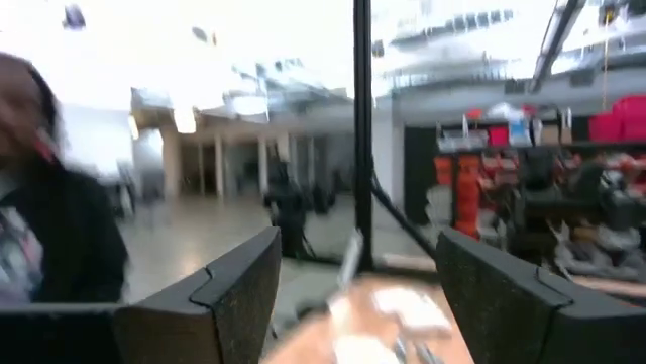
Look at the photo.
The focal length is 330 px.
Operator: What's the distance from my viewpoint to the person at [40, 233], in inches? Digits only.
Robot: 26.3
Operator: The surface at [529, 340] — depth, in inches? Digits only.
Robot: 2.5
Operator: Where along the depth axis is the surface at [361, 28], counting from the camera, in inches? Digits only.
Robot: 30.9
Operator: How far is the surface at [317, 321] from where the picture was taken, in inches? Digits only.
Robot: 23.1
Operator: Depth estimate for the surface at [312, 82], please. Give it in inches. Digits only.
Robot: 184.5
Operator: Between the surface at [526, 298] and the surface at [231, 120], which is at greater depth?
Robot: surface at [231, 120]
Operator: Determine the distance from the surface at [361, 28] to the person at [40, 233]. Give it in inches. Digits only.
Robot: 32.9
